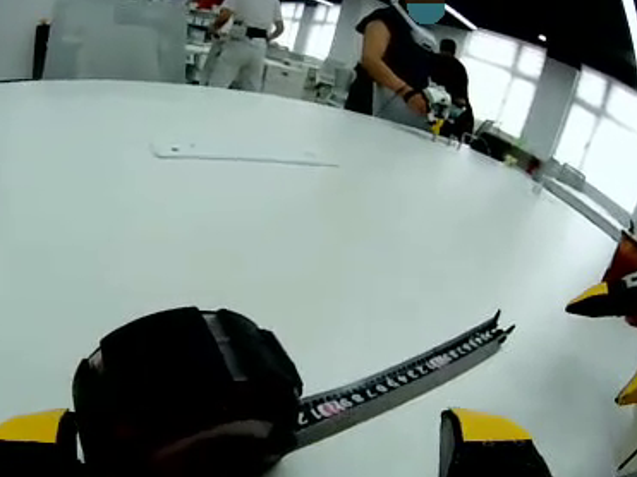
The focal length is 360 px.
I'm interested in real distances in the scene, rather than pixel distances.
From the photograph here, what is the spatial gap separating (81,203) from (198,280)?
15.3cm

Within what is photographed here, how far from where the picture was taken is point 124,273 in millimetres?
235

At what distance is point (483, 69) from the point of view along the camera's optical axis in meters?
5.400

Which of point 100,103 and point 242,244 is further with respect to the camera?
point 100,103

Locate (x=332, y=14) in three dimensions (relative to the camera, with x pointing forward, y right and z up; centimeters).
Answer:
(566.5, 36.0, 403.3)

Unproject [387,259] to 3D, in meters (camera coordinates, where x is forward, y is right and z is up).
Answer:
(0.380, 0.073, -0.022)

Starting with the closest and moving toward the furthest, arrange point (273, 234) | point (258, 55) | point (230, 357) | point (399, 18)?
point (230, 357) → point (273, 234) → point (399, 18) → point (258, 55)

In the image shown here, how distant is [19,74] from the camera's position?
110.87 inches

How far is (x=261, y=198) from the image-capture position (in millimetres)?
415

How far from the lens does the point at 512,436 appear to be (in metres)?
0.086

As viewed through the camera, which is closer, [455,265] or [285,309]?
[285,309]

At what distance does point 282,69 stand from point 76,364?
370.4 centimetres

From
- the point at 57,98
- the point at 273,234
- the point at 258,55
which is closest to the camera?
the point at 273,234

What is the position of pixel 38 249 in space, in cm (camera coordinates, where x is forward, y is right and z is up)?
(21.9, -21.4, -0.7)

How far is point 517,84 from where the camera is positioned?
496.2cm

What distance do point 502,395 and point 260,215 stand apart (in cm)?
29.1

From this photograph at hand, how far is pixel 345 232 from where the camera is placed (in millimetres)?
405

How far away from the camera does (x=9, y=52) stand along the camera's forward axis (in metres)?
2.578

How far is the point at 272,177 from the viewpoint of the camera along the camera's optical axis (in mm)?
482

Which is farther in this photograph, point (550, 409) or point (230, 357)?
point (550, 409)

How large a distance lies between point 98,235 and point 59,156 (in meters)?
0.194

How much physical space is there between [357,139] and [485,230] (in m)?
0.429

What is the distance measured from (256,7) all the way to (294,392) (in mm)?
2800
